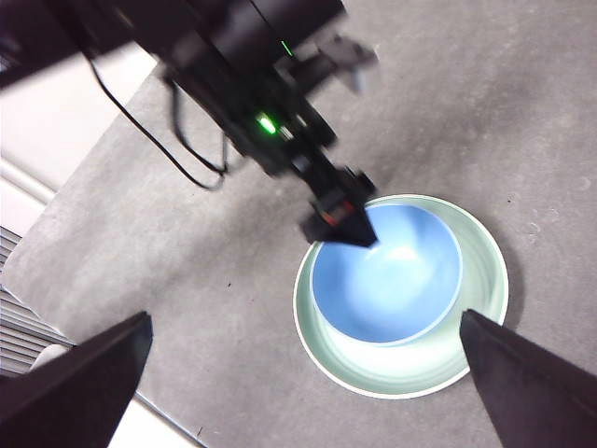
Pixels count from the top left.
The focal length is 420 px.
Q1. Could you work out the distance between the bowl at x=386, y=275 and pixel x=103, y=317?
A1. Approx. 39.6 centimeters.

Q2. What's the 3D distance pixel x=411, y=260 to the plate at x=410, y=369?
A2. Approx. 10.4 centimeters.

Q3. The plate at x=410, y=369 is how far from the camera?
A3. Approx. 37.4 centimeters.

